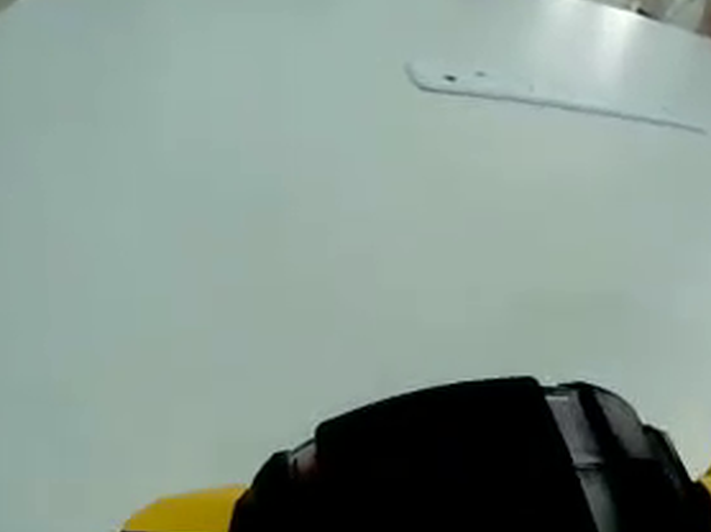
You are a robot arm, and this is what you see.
Which lies at the greater depth: pixel (666, 180) or pixel (451, 331)? Answer in JSON.
Answer: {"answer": "pixel (666, 180)"}
Which is closer: pixel (699, 180), pixel (323, 344)? Answer in JSON.
Answer: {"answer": "pixel (323, 344)"}
How much distance separates the camera from pixel (676, 349)? Answer in meters. A rough figure will do. Answer in JSON.
Answer: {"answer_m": 0.21}
What's the as-the-crow-flies distance from pixel (666, 180) to pixel (323, 344)? Answer in meters. A rough figure will do. Answer in JSON.
Answer: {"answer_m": 0.29}
From this vantage point, how far off is pixel (85, 507)? Answer in meters. A rough figure will do. Answer in JSON.
Answer: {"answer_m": 0.14}
